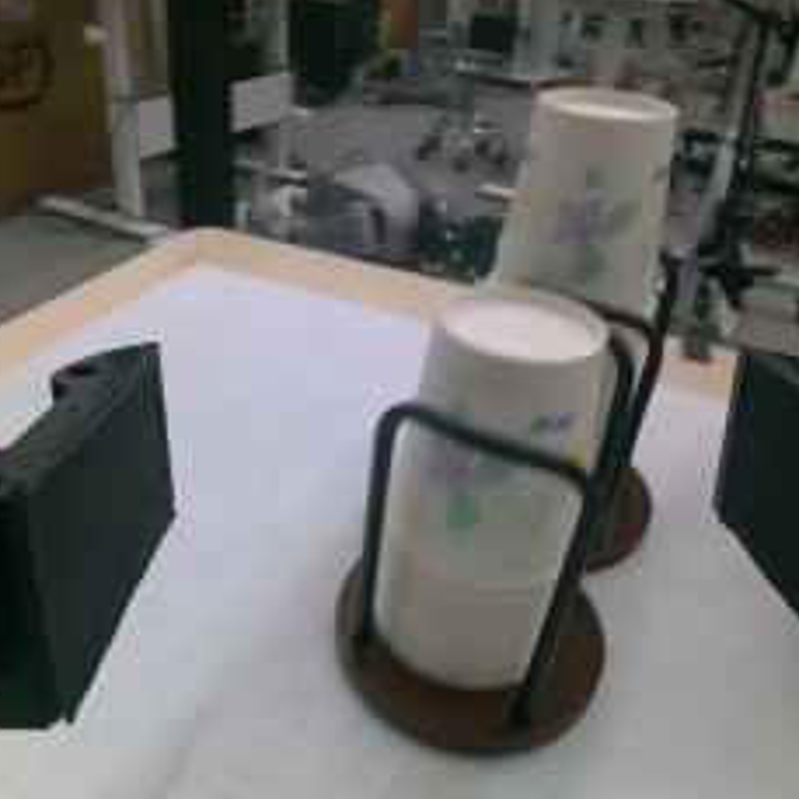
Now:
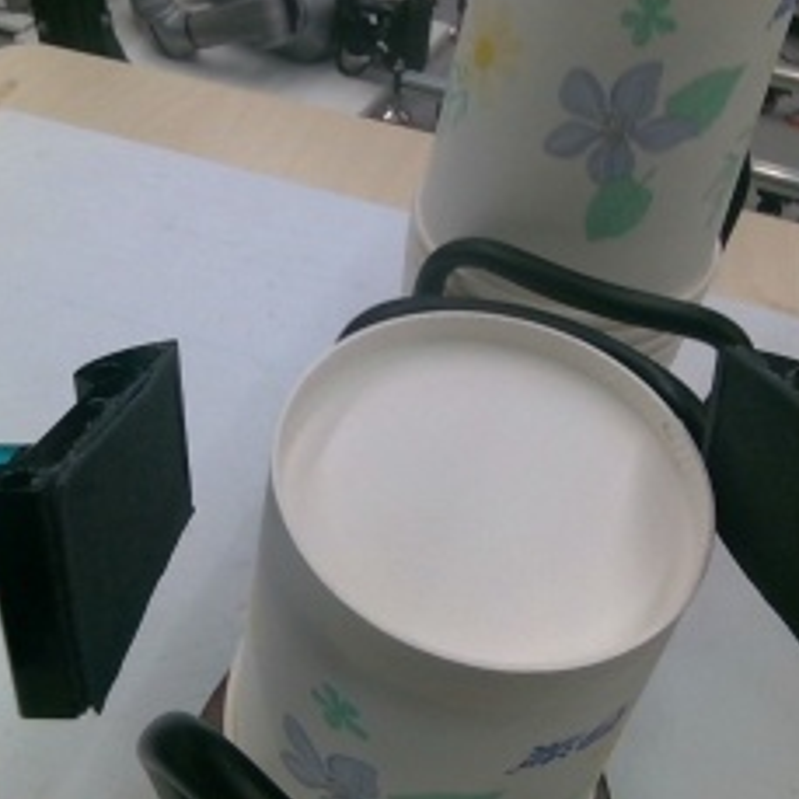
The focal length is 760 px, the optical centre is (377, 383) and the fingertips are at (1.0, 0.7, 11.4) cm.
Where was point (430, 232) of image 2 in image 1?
[500, 285]
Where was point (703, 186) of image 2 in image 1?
[631, 259]
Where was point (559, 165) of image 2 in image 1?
[559, 246]
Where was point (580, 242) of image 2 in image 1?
[573, 283]
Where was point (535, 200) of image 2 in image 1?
[549, 263]
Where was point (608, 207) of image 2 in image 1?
[584, 266]
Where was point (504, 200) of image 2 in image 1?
[535, 264]
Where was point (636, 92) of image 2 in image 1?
[592, 210]
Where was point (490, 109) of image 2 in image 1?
[527, 223]
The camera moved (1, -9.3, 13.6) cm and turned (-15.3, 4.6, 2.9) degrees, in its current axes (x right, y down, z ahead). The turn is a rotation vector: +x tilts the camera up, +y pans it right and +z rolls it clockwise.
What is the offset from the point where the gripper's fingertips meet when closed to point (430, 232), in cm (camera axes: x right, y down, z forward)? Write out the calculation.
In image 1: (500, 285)
Lens distortion: small
Corrected for the turn = (500, 285) rotated by (15.3, -4.6, -2.9) degrees = (434, 63)
Parallax in y = 63 - 232 = -169 px
Pixels from centre = 63 - 383 = -320 px
Depth = (focal length * move down - pixels from centre * move ahead) / parallax = (760 * (-9.3) - (-320) * 13.6) / (-169) = (-7068 - (-4352)) / (-169) = -2716 / (-169) = 16.1 cm
Right of the camera = (x - centre x) * depth / focal length = (430 - 377) * 16.1 / 760 = 1.1 cm
Down from the camera = (y - centre y) * depth / focal length = (232 - 383) * 16.1 / 760 = -3.2 cm
From the fingertips = (right, down, depth) - fingertips = (1.1, -3.2, 16.1) - (1.0, 0.7, 11.4) = (0.1, -3.9, 4.7) cm
Would the fingertips close on that exact spot? no
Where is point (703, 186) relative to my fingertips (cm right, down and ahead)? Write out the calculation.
In image 1: (631, 259)
Lens distortion: small
Corrected for the turn = (631, 259) rotated by (15.3, -4.6, -2.9) degrees = (571, 29)
Parallax in y = 29 - 186 = -157 px
Pixels from centre = 29 - 383 = -354 px
Depth = (focal length * move down - pixels from centre * move ahead) / parallax = (760 * (-9.3) - (-354) * 13.6) / (-157) = (-7068 - (-4814.4)) / (-157) = -2253.6 / (-157) = 14.4 cm
Right of the camera = (x - centre x) * depth / focal length = (703 - 377) * 14.4 / 760 = 6.2 cm
Down from the camera = (y - centre y) * depth / focal length = (186 - 383) * 14.4 / 760 = -3.7 cm
From the fingertips = (right, down, depth) - fingertips = (6.2, -3.7, 14.4) - (1.0, 0.7, 11.4) = (5.2, -4.4, 3.0) cm
Would the fingertips close on that exact spot? no
